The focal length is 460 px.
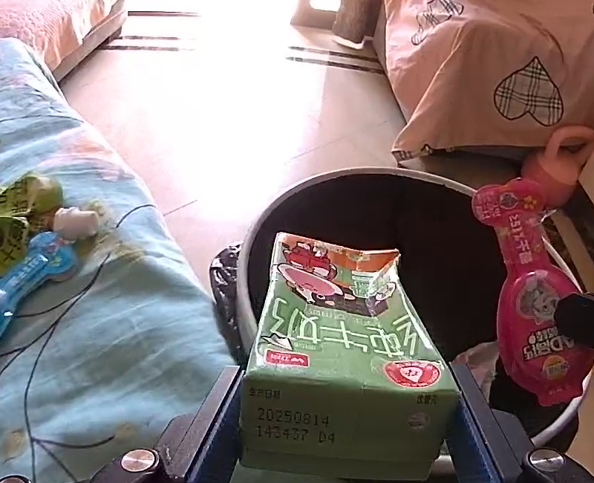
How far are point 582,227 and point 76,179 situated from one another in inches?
51.05

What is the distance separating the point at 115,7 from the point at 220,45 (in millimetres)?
493

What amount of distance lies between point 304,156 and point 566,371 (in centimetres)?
115.8

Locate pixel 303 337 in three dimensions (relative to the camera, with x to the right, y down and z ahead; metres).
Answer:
(0.001, 0.023, 0.110)

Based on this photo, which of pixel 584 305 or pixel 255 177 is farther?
pixel 255 177

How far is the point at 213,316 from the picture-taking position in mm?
237

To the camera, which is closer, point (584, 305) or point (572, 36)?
point (584, 305)

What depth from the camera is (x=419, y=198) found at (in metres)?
0.316

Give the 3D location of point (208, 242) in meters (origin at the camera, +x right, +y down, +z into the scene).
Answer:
(-0.196, 0.002, 1.000)

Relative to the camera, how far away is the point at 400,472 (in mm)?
100

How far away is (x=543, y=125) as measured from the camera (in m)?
1.101

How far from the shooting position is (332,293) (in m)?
0.132

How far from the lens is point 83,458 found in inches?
6.78

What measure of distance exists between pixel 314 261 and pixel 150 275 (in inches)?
5.10

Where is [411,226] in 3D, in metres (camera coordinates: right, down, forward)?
(0.083, -0.011, 0.327)

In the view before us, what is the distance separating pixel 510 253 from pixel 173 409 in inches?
6.64

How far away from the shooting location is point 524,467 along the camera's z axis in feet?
0.222

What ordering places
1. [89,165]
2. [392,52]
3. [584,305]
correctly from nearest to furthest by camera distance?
[584,305] < [89,165] < [392,52]

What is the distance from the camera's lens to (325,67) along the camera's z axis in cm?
177.1

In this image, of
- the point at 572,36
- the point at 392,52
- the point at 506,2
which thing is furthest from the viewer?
the point at 392,52

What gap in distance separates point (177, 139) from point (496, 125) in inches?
35.00

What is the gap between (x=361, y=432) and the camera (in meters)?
0.097
